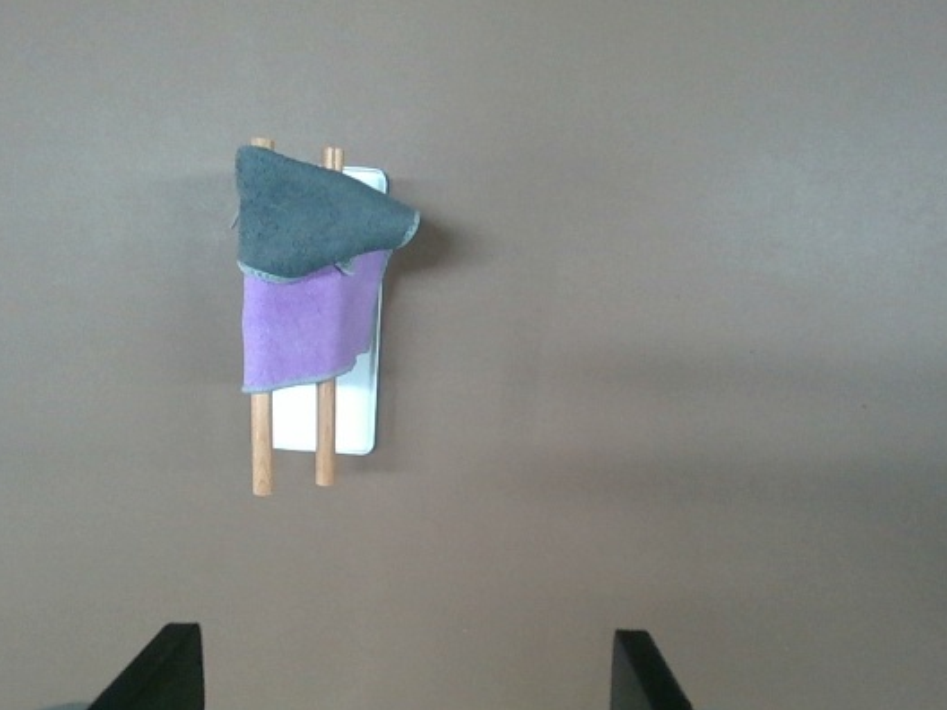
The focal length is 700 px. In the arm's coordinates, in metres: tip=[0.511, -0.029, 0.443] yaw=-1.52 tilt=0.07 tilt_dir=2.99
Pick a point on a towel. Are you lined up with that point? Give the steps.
Towel: at (307, 271)
Where the gripper would land: (449, 395)
Gap right in the image ~ -0.090 m
Gap up in the image ~ 0.105 m
Image right, in the arm's axes = (cos(yaw), sin(yaw)) = (cos(-1.52), sin(-1.52)) = (0.051, -0.999)
Image up, in the arm's axes = (-sin(yaw), cos(yaw)) = (0.999, 0.051)
Move = gap right * image right + gap up * image up = -0.090 * (0.051, -0.999) + 0.105 * (0.999, 0.051) = (0.100, 0.095) m
New position = tip + move = (0.511, -0.029) + (0.100, 0.095) = (0.611, 0.066) m
Distance to move = sqrt(0.100**2 + 0.095**2) = 0.138 m
Lined up (within 0.02 m)? 0.138 >= 0.02, so no
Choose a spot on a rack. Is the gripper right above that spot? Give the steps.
Rack: at (352, 418)
Where the gripper would land: (449, 395)
Gap right in the image ~ -0.084 m
Gap up in the image ~ -0.017 m
Image right, in the arm's axes = (cos(yaw), sin(yaw)) = (cos(-1.52), sin(-1.52)) = (0.051, -0.999)
Image up, in the arm's axes = (-sin(yaw), cos(yaw)) = (0.999, 0.051)
Move = gap right * image right + gap up * image up = -0.084 * (0.051, -0.999) + (-0.017) * (0.999, 0.051) = (-0.021, 0.083) m
New position = tip + move = (0.511, -0.029) + (-0.021, 0.083) = (0.490, 0.054) m
Distance to move = sqrt((-0.021)**2 + 0.083**2) = 0.086 m
Lined up (within 0.02 m)? 0.086 >= 0.02, so no
